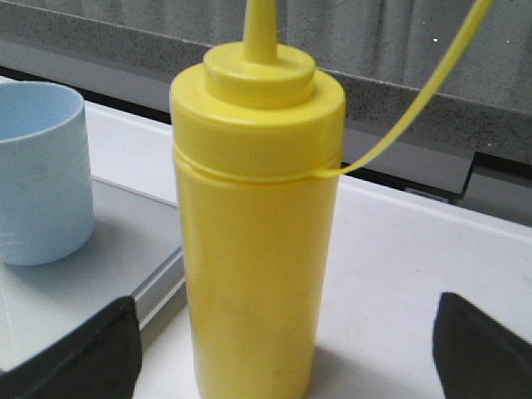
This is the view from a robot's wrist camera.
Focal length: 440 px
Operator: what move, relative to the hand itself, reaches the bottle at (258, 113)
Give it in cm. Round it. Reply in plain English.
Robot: In the tool frame, the bottle is offset from the fingertips by 1 cm to the left, 5 cm up and 4 cm forward.
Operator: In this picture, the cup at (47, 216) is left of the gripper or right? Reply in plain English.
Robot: To reach the cup, the hand has to go left.
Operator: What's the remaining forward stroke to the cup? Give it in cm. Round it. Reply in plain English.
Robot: Along the tool axis, the cup sits beyond the tool tip by 12 cm.
